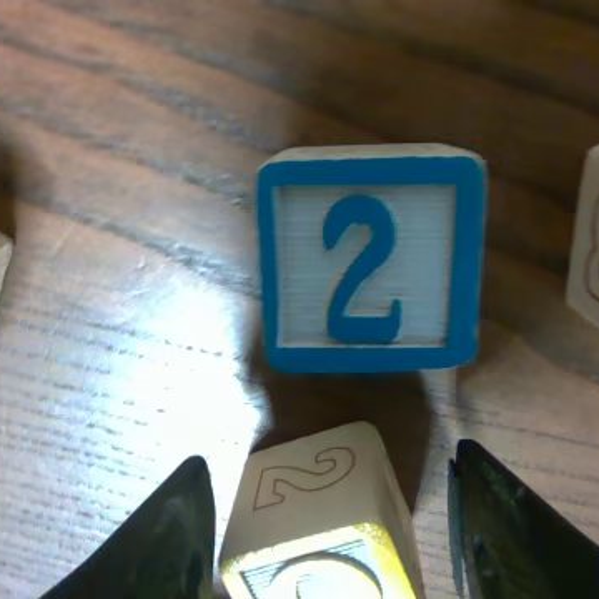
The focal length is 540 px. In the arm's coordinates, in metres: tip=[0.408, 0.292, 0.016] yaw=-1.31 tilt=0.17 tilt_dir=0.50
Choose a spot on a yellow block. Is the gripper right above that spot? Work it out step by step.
Yellow block: at (321, 509)
Spot straight below the gripper: (316, 495)
Error right in the image ~ 0.001 m
Error up in the image ~ 0.003 m
Image right, in the arm's axes = (cos(yaw), sin(yaw)) = (cos(-1.31), sin(-1.31)) = (0.258, -0.966)
Image up, in the arm's axes = (-sin(yaw), cos(yaw)) = (0.966, 0.258)
Move = error right * image right + error up * image up = 0.001 * (0.258, -0.966) + 0.003 * (0.966, 0.258) = (0.003, 0.000) m
Target = tip + move = (0.408, 0.292) + (0.003, 0.000) = (0.411, 0.292) m
Distance to move = sqrt(0.003**2 + 0.000**2) = 0.003 m
Lined up (within 0.02 m)? 0.003 < 0.02, so yes
